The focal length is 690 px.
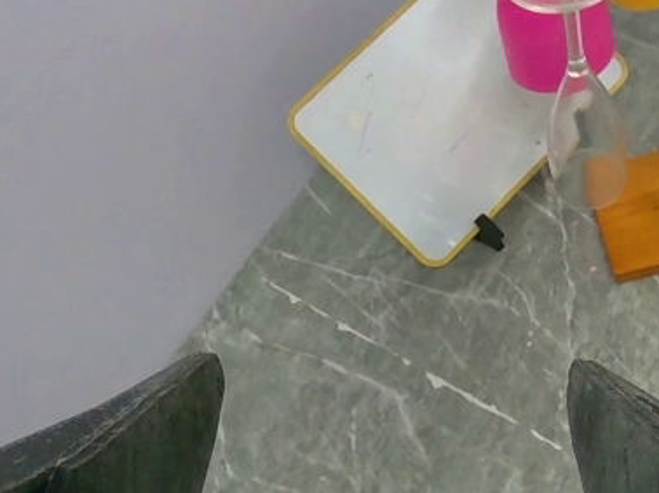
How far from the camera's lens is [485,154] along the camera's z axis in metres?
0.670

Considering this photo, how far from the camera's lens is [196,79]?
673mm

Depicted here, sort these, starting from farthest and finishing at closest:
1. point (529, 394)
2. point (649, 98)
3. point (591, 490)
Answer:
1. point (649, 98)
2. point (529, 394)
3. point (591, 490)

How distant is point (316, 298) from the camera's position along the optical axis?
72.7 centimetres

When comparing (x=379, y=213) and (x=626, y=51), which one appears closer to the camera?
(x=379, y=213)

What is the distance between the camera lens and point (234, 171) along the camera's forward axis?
2.440 ft

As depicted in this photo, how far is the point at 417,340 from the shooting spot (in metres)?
0.650

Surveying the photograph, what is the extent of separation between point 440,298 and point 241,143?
26.5cm

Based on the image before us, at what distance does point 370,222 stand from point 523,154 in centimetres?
18.1

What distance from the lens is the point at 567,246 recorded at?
63.3 centimetres

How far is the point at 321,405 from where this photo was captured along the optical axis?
25.89 inches

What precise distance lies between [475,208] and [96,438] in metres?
0.590

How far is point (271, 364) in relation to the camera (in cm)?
70.8

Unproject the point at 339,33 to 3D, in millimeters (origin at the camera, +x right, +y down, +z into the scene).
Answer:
(12, -236, 779)

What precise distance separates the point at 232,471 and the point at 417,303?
24.3 cm

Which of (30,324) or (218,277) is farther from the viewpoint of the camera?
(218,277)

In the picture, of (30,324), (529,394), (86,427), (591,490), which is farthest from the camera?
(30,324)

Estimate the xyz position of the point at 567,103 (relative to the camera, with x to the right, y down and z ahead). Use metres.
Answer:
(0.160, -0.096, 0.450)

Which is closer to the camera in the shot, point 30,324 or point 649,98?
point 30,324

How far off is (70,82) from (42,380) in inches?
10.99

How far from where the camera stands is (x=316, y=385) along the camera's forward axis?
2.200 feet

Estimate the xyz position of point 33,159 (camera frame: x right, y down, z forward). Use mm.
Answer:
(-241, -71, 592)

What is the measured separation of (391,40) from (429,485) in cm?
42.7
